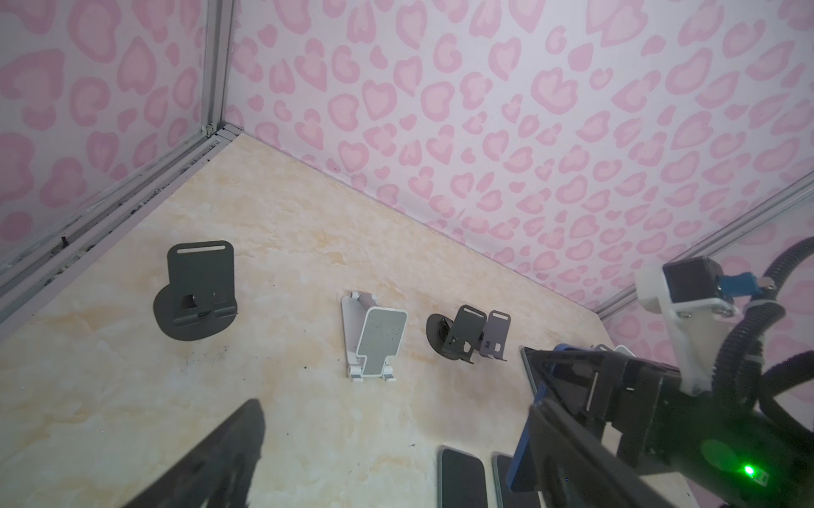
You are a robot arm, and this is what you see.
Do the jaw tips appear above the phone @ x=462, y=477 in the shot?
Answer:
Yes.
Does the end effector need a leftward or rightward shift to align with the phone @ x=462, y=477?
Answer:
My answer: right.
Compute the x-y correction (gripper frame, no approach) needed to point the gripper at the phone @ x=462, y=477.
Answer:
The gripper should go 8.9 cm right and 32.3 cm down.
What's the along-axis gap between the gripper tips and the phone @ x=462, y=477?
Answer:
Close to 14.7 cm.
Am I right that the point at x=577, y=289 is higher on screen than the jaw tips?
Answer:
Yes.
